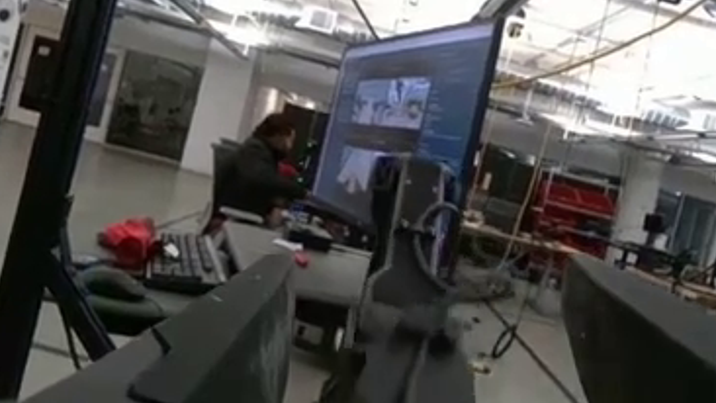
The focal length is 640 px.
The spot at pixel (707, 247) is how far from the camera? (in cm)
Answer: 540.3 cm
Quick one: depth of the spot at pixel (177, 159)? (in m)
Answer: 5.549 m
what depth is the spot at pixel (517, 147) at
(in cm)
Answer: 538.5 cm
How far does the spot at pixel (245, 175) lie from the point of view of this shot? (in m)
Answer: 3.350 m
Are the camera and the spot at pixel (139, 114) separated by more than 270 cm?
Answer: yes
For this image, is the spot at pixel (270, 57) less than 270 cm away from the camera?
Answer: no
